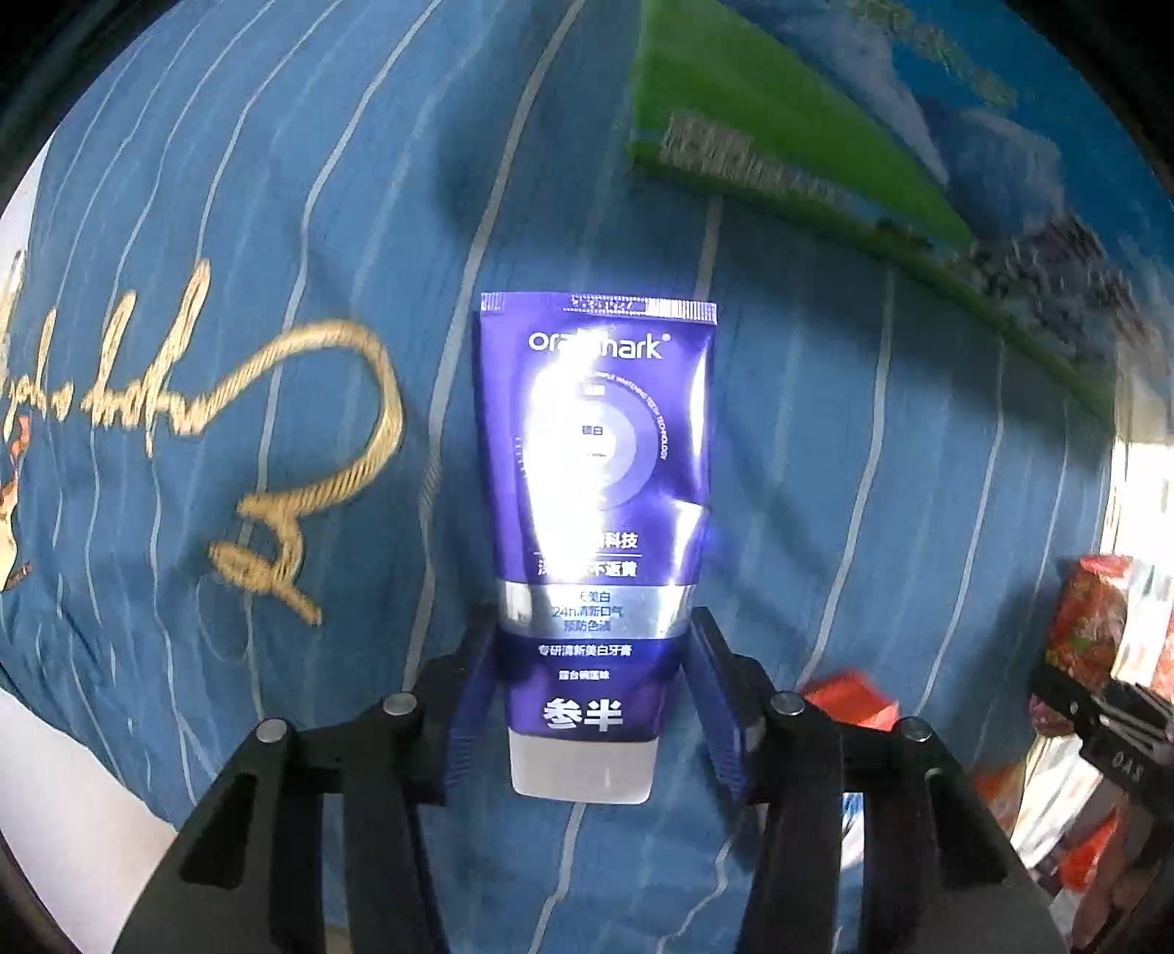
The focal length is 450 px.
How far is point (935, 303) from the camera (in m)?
0.117
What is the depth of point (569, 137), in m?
0.107
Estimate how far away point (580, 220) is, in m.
0.110
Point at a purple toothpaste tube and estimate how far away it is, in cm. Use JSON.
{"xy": [598, 470], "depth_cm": 9.3}
